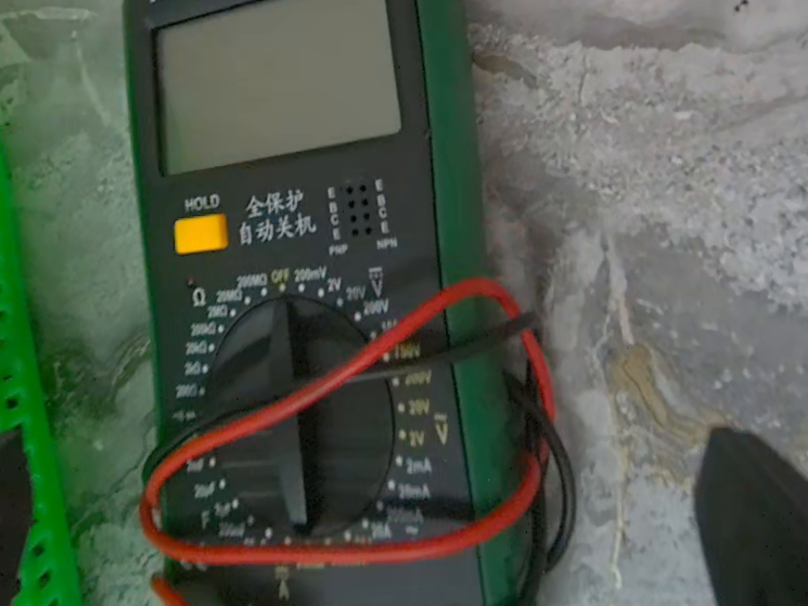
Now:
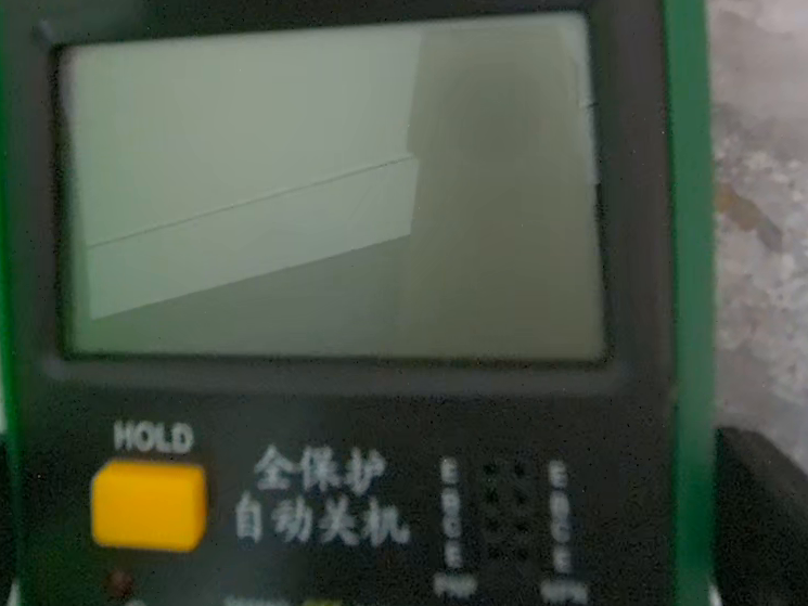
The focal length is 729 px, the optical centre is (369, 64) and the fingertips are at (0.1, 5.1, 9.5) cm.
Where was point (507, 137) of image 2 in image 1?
[350, 35]
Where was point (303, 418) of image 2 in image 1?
[265, 180]
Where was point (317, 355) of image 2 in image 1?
[274, 155]
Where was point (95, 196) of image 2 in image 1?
[175, 101]
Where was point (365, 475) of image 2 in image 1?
[294, 202]
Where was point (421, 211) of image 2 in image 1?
[316, 79]
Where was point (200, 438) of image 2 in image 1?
[222, 199]
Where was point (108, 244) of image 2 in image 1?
[182, 122]
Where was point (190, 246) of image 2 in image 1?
[217, 117]
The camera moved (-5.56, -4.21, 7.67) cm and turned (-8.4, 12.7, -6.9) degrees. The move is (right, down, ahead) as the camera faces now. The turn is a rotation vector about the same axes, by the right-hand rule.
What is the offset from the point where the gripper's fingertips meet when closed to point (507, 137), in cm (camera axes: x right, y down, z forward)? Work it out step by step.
Match in image 1: (350, 35)
Lens distortion: small
Corrected for the turn = (350, 35) rotated by (8.4, -12.7, 6.9) degrees = (193, -89)
Parallax in x = 193 − 507 = -314 px
Pixels from centre = 193 − 369 = -176 px
Depth = (focal length × move right − pixels from centre × move ahead) / parallax = (729 × (-5.56) − (-176) × 7.67) / (-314) = (-4053.24 − (-1349.92)) / (-314) = -2703.32 / (-314) = 8.6 cm
Right of the camera = (x − centre x) × depth / focal length = (507 − 369) × 8.6 / 729 = 1.6 cm
Down from the camera = (y − centre y) × depth / focal length = (137 − 64) × 8.6 / 729 = 0.9 cm
From the fingertips = (right, down, depth) − fingertips = (1.6, 0.9, 8.6) − (0.1, 5.1, 9.5) = (1.5, -4.2, -0.9) cm
Between the fingers? no
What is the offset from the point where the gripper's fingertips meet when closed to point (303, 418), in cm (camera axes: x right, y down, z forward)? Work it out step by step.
Match in image 1: (265, 180)
Lens distortion: small
Corrected for the turn = (265, 180) rotated by (8.4, -12.7, 6.9) degrees = (87, 52)
Parallax in y = 52 − 418 = -366 px
Pixels from centre = 52 − 64 = -12 px
Depth = (focal length × move down − pixels from centre × move ahead) / parallax = (729 × (-4.21) − (-12) × 7.67) / (-366) = (-3069.09 − (-92.04)) / (-366) = -2977.05 / (-366) = 8.1 cm
Right of the camera ≈ -0.7 cm
Down from the camera ≈ 3.7 cm
From the fingertips = (right, down, depth) − fingertips = (-0.7, 3.7, 8.1) − (0.1, 5.1, 9.5) = (-0.8, -1.4, -1.4) cm
Between the fingers? no
